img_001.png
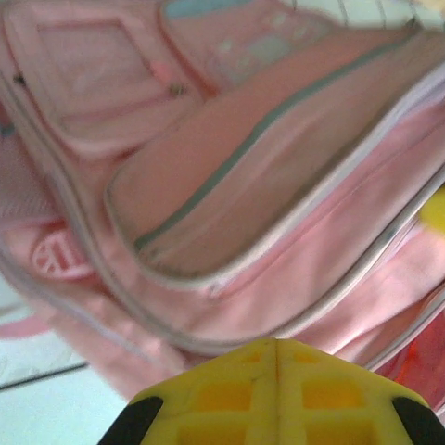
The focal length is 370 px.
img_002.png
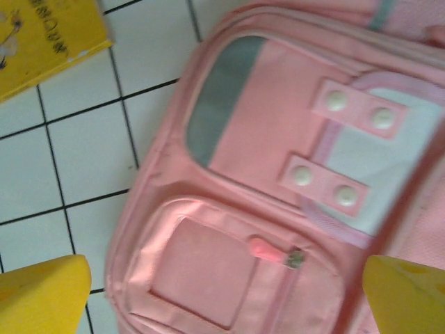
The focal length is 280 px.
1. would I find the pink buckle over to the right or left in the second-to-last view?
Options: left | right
left
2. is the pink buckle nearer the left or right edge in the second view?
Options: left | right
right
